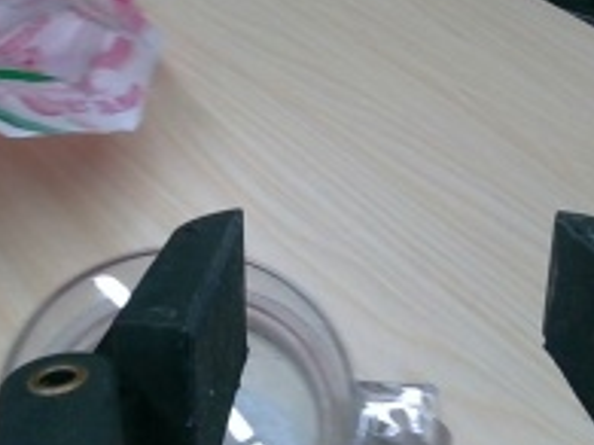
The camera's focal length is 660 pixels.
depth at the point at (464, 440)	25.6 centimetres
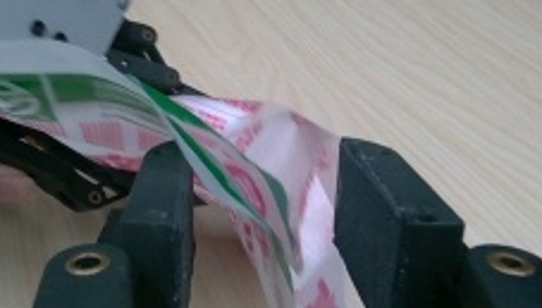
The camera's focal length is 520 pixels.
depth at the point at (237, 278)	27.2 centimetres
